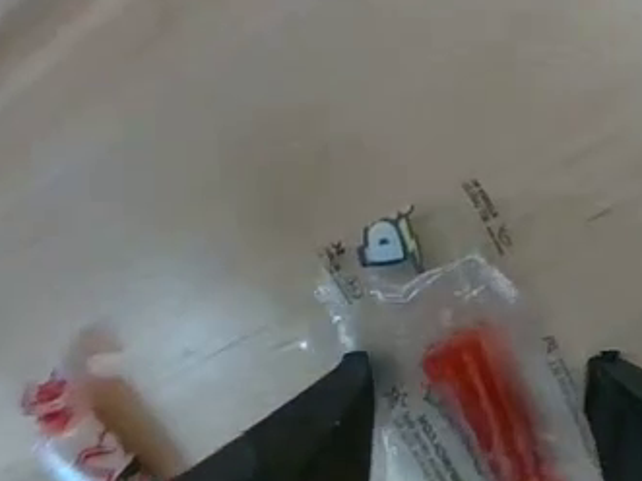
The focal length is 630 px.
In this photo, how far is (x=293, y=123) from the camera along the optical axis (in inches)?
3.79

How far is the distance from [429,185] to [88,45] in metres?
0.05

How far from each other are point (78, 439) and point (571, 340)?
0.304 ft

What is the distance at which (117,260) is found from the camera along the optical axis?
11.1 centimetres

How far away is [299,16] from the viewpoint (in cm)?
9.1

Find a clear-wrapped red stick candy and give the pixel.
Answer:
(480, 431)

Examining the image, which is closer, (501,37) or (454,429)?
(501,37)

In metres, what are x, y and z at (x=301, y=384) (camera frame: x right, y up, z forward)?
(-0.003, -0.025, 0.110)

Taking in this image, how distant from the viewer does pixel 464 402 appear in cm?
10.3

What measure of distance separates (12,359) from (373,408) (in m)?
0.07

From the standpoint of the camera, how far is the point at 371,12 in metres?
0.09

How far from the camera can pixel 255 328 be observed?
10.9 cm

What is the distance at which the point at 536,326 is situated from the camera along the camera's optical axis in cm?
9.7

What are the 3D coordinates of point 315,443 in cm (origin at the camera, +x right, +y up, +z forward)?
(-0.1, -2.3, 7.2)

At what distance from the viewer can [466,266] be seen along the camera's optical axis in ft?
0.32

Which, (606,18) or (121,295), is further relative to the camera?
(121,295)
